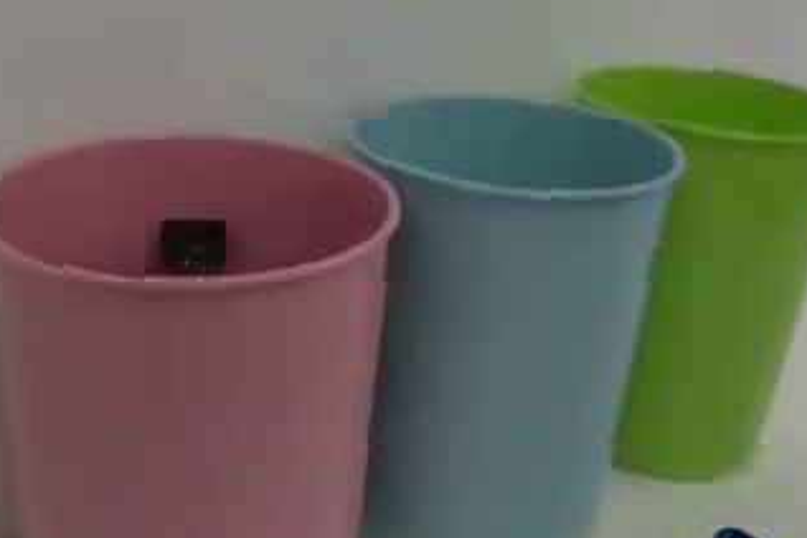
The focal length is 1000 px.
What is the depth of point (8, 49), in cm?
41.9
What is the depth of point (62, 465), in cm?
36.7
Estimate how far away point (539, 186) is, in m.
0.554
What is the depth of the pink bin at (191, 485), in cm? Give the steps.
Actual size: about 14.0 cm
Edge pixels: (11, 442), (366, 442)
Apparent size = 366 - 11 = 355 px
Distance from the camera = focal length * actual size / apparent size = 1000 * 14.0 / 355 = 39.4 cm
